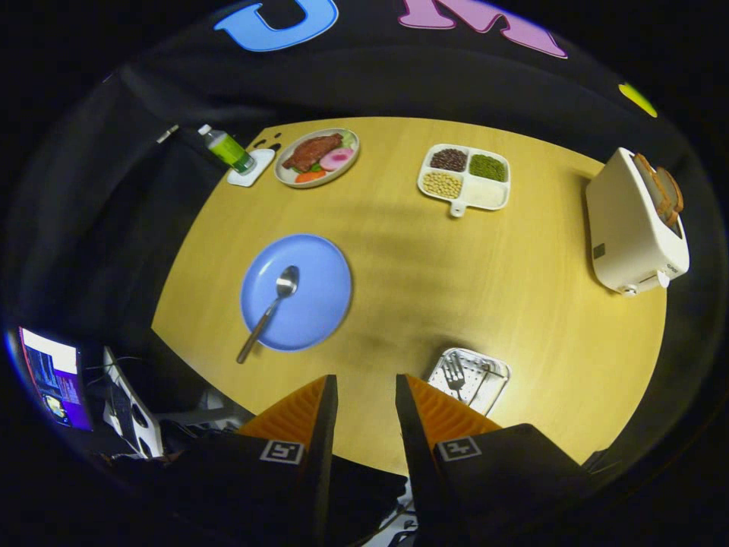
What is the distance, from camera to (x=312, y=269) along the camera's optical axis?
1.291 ft

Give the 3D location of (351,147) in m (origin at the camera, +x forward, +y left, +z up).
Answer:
(0.482, 0.028, 0.319)

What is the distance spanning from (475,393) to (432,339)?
10.4 cm

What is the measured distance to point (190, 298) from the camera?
472 mm

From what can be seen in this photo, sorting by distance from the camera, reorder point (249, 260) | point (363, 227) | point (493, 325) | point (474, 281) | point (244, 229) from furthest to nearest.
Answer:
point (244, 229) → point (249, 260) → point (363, 227) → point (474, 281) → point (493, 325)

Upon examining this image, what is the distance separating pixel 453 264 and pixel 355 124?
501 millimetres

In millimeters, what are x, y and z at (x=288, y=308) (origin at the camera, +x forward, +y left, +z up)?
(381, 121, -64)

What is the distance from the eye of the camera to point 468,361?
0.272 m

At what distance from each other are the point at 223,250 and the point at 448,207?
46.5cm

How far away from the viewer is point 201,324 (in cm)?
43.6

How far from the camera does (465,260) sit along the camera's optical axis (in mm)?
340

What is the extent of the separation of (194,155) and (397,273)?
3.206ft

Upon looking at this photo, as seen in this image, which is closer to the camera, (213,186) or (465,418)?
(465,418)

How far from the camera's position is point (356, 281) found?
375mm

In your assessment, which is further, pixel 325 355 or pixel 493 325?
pixel 325 355

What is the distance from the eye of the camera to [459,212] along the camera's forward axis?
0.352 meters

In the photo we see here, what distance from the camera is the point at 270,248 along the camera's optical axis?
1.346ft

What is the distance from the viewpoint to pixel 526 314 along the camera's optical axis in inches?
11.12

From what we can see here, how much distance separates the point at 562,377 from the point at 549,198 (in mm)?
337

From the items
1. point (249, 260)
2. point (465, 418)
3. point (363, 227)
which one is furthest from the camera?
point (249, 260)

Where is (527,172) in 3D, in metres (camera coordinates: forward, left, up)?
(0.363, -0.309, 0.225)

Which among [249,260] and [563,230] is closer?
[563,230]

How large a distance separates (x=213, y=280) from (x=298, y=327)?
257mm
